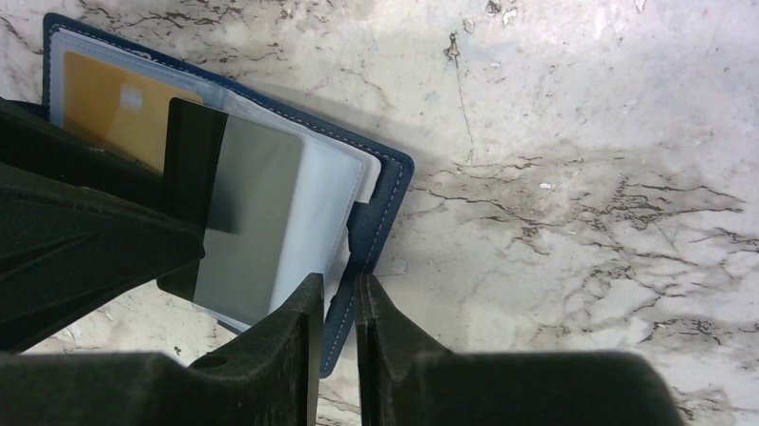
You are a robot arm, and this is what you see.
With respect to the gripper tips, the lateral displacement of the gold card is 8.6 cm to the left.
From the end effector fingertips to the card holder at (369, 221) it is 2.5 cm.
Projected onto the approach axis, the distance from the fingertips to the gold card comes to 6.0 cm.
